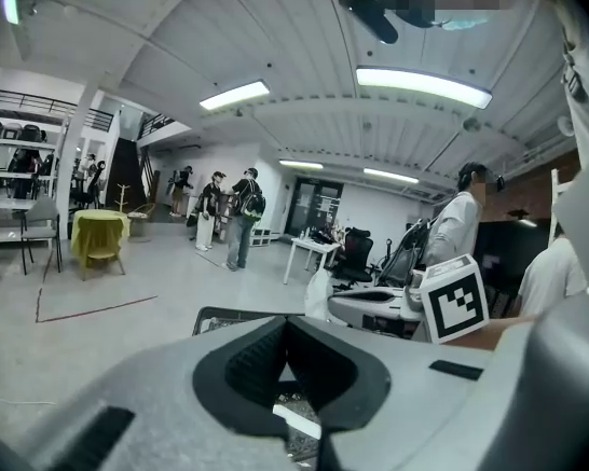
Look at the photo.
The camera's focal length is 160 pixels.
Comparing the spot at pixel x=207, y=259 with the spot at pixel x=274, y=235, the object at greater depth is the spot at pixel x=274, y=235.
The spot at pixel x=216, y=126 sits 3.29 m from the camera.
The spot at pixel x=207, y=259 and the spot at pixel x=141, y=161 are 5.88 m apart.
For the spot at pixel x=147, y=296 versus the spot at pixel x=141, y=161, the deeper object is the spot at pixel x=141, y=161.
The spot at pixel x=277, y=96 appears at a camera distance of 2.09 m.
